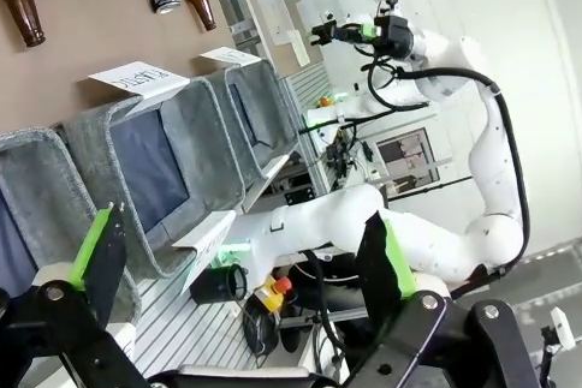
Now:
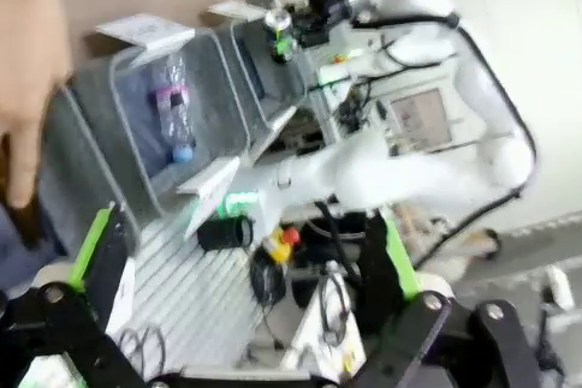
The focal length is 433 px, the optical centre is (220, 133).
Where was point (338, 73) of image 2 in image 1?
[325, 116]
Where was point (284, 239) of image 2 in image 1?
[277, 289]
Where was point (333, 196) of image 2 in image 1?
[325, 243]
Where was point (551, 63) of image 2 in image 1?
[536, 98]
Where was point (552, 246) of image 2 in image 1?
[541, 279]
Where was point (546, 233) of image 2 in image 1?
[534, 266]
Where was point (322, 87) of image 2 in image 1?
[310, 130]
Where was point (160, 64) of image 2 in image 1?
[154, 113]
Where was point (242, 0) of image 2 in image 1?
[233, 45]
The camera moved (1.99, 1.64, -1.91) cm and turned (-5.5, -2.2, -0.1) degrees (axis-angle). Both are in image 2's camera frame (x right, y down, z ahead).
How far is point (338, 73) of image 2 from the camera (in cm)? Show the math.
In image 1: (325, 116)
Lens distortion: small
Without the rotation = (325, 116) rotated by (5.5, 2.2, 0.1) degrees = (344, 74)
Shift in x = 344 − 338 = 6 px, too small to triangulate
Depth ≈ 253.5 cm
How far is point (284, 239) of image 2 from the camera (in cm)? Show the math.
In image 1: (277, 289)
Lens distortion: too large to triangulate
Depth ≈ 124.1 cm
